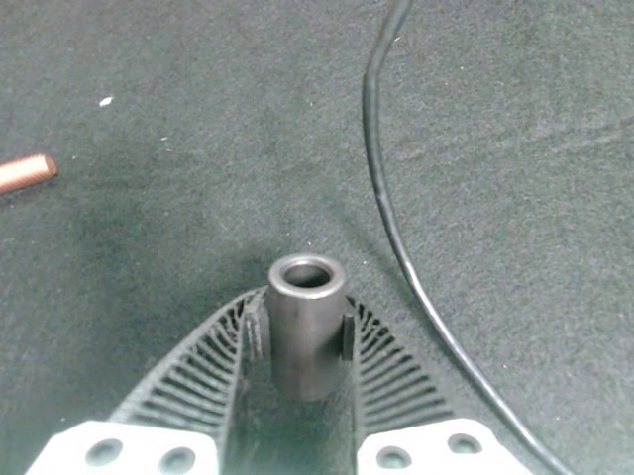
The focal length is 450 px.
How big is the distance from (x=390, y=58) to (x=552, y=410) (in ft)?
0.450

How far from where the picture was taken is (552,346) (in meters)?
0.136

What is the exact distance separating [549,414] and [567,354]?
1.8cm

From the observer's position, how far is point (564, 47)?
17.2cm

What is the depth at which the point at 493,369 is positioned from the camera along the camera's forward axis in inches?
5.33

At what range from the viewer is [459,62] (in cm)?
17.5

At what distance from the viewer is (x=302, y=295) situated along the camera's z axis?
0.105 m

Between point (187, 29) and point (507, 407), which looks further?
point (187, 29)

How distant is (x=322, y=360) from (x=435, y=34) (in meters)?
0.139

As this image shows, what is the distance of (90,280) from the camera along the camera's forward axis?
0.523 feet

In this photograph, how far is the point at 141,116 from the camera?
0.599ft

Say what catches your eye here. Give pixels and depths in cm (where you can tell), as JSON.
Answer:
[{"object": "dark metal sleeve", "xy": [308, 328], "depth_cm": 10.8}, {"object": "black cable", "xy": [388, 208]}]

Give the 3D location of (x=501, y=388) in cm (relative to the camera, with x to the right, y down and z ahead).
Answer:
(5.2, 4.5, 13.3)

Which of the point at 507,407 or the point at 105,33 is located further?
the point at 105,33

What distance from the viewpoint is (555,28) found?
0.176 m

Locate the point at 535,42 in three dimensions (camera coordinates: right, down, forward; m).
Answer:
(0.081, -0.076, 0.175)

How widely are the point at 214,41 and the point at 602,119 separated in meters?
0.156
